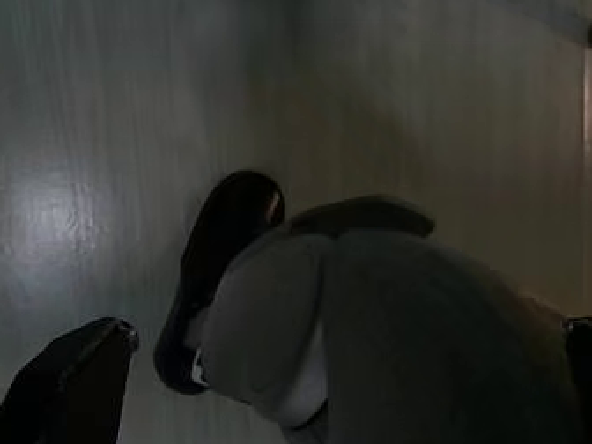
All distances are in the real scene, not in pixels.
The straight-line distance between the spot at <69, 46> and the spot at <233, 155> is 0.148 m.
Along the camera's viewing axis, the spot at <16, 212> is 0.574 m out.
As the crow flies, the spot at <20, 48> to the spot at <555, 240> is 0.467 m.
Looking through the camera, the spot at <233, 155> is about 0.577 m away.
In this image, the depth of the spot at <510, 240> is roughly 0.622 m.
The spot at <20, 48> has a depth from the camera of 0.552 m.
